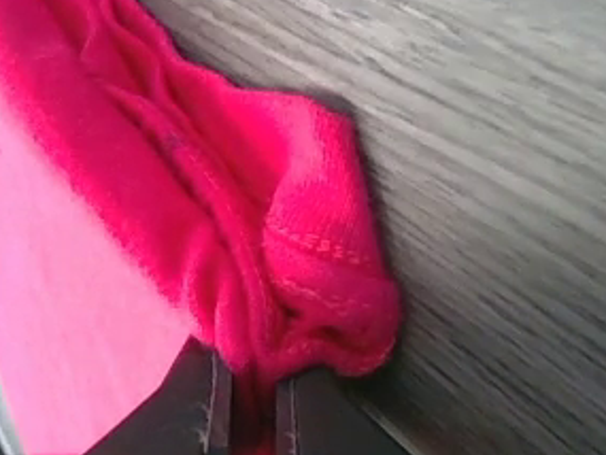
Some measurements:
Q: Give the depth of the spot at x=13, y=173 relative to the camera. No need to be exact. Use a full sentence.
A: The estimated depth of the spot at x=13, y=173 from the camera is 182 millimetres.
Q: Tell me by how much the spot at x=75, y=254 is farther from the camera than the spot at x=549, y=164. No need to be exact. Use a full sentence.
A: Compared with the spot at x=549, y=164, the spot at x=75, y=254 is farther from the lens by 77 millimetres.
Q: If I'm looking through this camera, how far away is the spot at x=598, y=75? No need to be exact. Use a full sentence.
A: The spot at x=598, y=75 has a depth from the camera of 82 millimetres.
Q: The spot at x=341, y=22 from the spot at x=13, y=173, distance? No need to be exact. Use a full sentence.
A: The estimated distance from the spot at x=13, y=173 to the spot at x=341, y=22 is 98 millimetres.
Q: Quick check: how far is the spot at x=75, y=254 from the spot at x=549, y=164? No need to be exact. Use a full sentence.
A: From the spot at x=75, y=254 to the spot at x=549, y=164 it is 107 millimetres.
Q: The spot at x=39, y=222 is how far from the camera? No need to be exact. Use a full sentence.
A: The camera is separated from the spot at x=39, y=222 by 183 millimetres.
